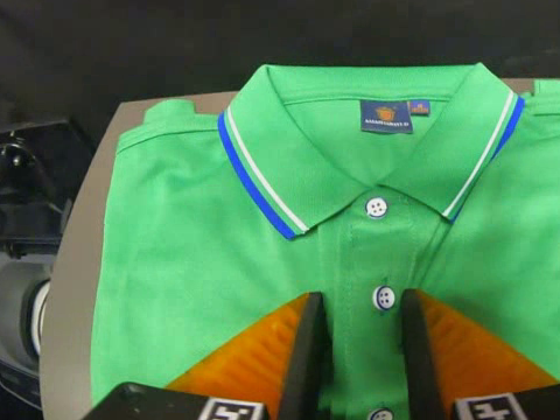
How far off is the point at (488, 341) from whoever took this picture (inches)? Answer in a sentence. Its depth is about 3.9 inches.
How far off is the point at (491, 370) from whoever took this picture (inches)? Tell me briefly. 3.3 inches, roughly.
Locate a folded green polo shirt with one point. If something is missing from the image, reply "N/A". (363, 245)
